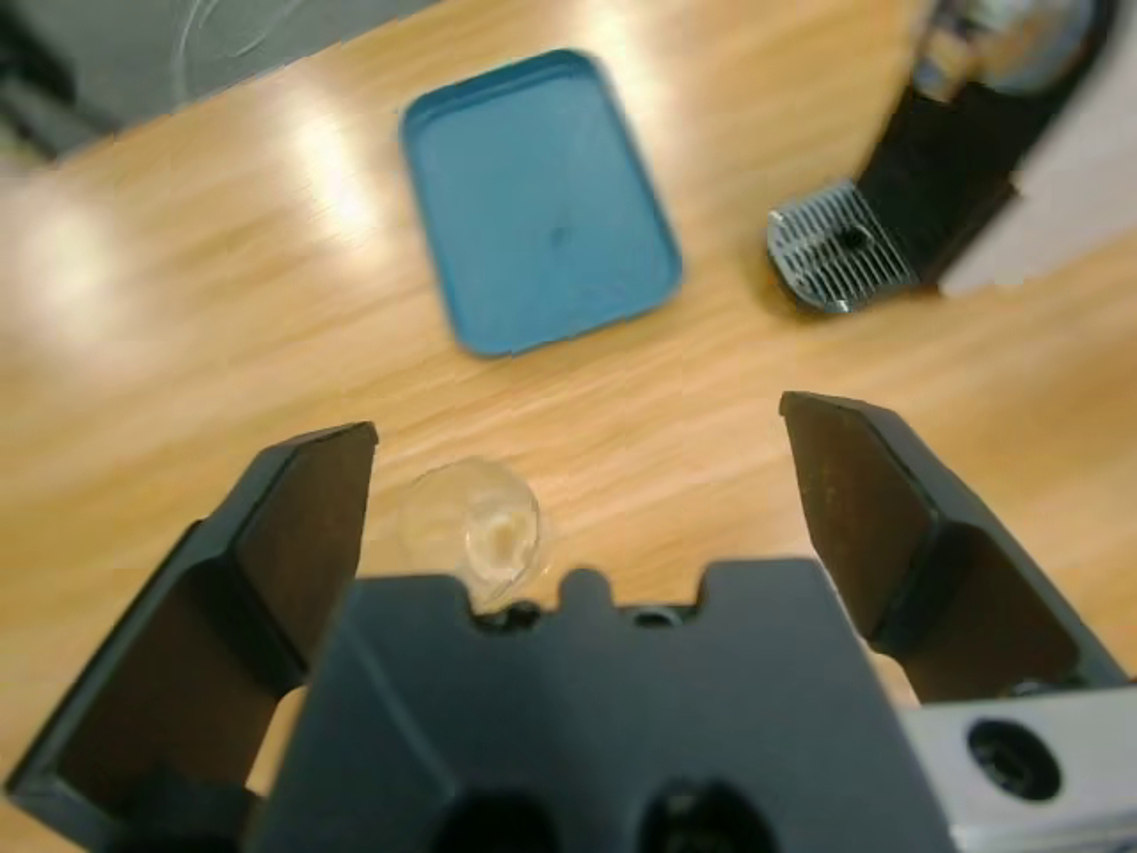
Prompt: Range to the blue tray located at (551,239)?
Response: 388 mm

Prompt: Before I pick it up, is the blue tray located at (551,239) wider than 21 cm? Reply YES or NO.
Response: NO

